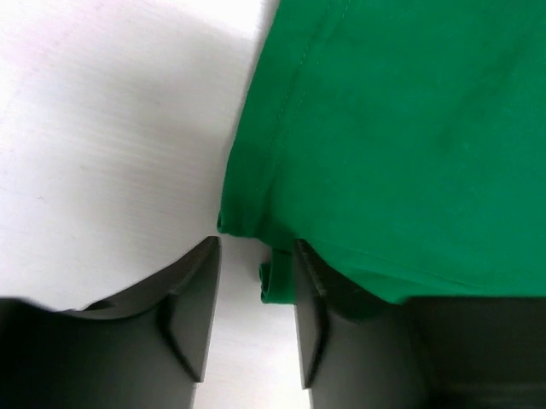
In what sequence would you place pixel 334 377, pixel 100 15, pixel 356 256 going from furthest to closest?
pixel 356 256, pixel 100 15, pixel 334 377

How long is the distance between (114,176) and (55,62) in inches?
1.86

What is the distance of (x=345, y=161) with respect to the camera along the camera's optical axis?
14.9cm

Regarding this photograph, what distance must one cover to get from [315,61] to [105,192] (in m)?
0.10

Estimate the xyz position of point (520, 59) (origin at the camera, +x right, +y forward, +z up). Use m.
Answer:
(0.102, 0.133, 0.060)

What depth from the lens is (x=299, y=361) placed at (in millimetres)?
219

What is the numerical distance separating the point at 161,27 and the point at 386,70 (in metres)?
0.09

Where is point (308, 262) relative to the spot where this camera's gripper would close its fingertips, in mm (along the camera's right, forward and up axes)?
(19, -38, -1)

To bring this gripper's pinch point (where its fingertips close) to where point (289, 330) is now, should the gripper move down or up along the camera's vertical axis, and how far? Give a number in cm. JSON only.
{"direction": "down", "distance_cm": 5.8}

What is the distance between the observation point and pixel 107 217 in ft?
0.50

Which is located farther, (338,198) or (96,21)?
(338,198)

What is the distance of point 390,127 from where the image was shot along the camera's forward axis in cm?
14.4

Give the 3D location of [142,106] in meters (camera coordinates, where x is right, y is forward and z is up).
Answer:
(-0.049, 0.130, 0.039)

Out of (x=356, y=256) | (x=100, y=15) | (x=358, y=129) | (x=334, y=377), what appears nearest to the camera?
(x=334, y=377)

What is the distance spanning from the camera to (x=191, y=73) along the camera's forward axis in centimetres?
12.6

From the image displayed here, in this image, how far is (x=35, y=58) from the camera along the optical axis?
0.389 feet

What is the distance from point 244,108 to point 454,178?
0.10 metres

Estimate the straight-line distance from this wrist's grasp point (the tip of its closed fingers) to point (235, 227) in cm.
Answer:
1.4

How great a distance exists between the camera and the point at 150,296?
83mm

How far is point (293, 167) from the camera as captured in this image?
0.483ft

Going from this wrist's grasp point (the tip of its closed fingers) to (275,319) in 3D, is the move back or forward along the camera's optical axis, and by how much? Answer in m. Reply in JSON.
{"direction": "forward", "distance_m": 0.048}

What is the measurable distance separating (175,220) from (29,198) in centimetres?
6.3

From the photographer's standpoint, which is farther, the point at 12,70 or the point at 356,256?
the point at 356,256

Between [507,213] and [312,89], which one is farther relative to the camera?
[507,213]

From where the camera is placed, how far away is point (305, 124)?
13.8 cm

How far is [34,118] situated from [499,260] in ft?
0.77

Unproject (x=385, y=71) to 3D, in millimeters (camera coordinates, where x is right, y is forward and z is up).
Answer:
(47, 132, 54)
